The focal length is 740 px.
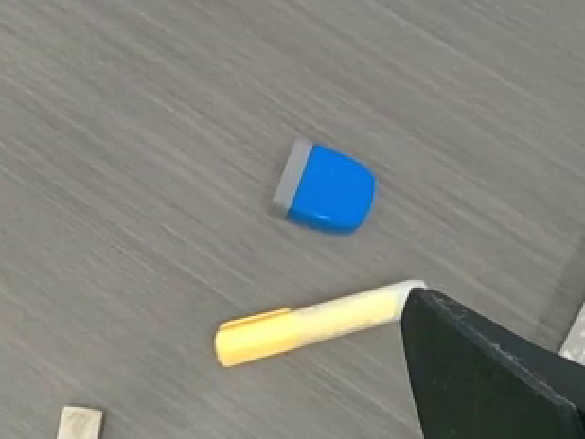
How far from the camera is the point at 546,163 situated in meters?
0.469

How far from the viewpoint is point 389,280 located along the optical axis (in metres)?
0.429

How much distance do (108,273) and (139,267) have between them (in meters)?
0.017

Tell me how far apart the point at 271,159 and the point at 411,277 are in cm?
10.5

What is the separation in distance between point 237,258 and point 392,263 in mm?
89

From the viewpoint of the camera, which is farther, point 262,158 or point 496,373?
point 262,158

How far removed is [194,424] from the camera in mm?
387

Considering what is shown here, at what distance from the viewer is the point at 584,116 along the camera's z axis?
0.484 m

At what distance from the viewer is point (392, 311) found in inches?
16.03

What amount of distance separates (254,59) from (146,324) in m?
0.175

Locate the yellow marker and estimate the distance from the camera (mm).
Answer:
(320,322), 395 mm

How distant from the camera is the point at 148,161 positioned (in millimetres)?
425

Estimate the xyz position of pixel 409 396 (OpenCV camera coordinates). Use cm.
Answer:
(6.2, 9.5, 41.2)

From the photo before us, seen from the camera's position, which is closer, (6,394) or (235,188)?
(6,394)

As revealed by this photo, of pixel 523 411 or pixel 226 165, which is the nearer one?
pixel 523 411

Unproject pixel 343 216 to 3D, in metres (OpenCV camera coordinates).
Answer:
(0.027, -0.002, 0.415)

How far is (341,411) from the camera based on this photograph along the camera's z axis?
0.403m

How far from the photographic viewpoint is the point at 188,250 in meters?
0.414
